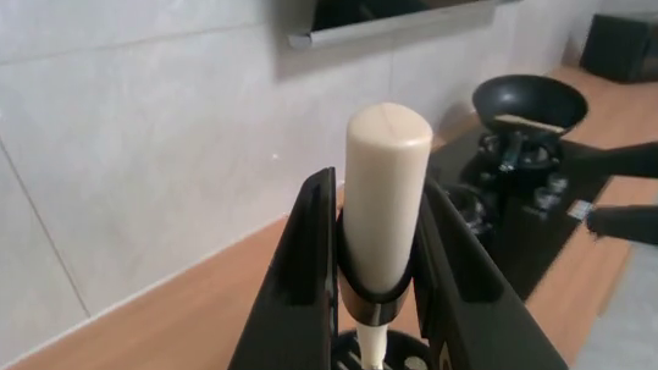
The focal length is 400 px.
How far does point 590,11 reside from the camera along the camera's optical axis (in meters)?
1.675

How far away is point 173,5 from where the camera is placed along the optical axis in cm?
50.6

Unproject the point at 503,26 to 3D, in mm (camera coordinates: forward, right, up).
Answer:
(1186, 518, 471)

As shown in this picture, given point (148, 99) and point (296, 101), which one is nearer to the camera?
point (148, 99)

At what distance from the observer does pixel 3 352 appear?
508 millimetres

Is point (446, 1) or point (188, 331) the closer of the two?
point (188, 331)

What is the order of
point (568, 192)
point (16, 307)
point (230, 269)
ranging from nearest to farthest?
1. point (16, 307)
2. point (230, 269)
3. point (568, 192)

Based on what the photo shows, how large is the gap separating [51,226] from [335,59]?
511mm

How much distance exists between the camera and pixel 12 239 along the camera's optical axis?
469 mm

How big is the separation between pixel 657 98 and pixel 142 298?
164.8 cm

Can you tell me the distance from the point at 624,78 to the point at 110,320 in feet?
5.608

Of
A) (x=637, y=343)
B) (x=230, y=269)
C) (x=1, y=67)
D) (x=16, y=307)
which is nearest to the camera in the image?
(x=1, y=67)

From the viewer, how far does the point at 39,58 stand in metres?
0.430

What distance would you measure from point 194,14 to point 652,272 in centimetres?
217.3

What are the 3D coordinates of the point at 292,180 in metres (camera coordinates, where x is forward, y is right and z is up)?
(0.776, -0.071, 0.009)

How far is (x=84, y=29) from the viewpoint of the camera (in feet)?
1.473

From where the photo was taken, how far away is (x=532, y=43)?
1.393m

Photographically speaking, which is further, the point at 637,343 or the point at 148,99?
the point at 637,343

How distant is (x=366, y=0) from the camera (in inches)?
24.77

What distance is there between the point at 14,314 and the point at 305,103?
52.0 cm

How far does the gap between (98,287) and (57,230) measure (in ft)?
0.370

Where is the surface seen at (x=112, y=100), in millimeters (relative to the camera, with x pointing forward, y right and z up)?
(495, -263, 102)

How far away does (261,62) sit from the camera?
0.627m
